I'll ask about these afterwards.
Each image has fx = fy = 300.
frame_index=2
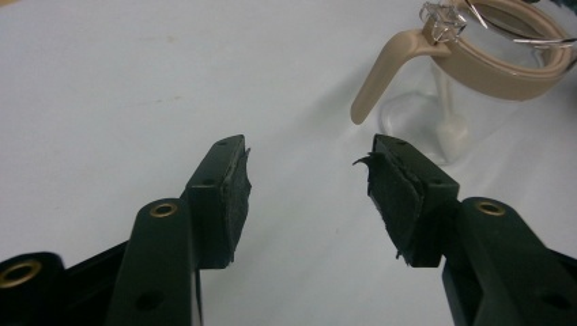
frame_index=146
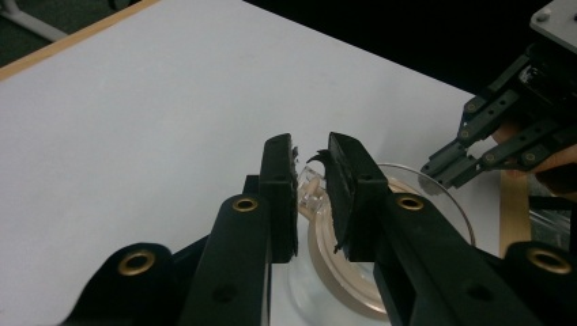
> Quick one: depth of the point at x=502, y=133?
~0.227 meters.
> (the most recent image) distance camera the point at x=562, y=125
~0.191 meters.
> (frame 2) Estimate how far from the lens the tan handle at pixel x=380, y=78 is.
~0.180 meters.
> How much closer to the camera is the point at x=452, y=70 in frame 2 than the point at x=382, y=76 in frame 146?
0.240 meters.
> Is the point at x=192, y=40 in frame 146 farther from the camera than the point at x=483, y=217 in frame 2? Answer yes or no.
Yes.
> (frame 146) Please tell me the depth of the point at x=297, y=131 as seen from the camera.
~0.321 meters.
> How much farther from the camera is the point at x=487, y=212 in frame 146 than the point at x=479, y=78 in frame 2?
0.143 meters.
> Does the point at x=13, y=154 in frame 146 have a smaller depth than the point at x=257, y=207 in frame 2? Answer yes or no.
No.
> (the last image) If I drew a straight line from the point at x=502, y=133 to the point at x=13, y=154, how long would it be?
~0.398 meters.
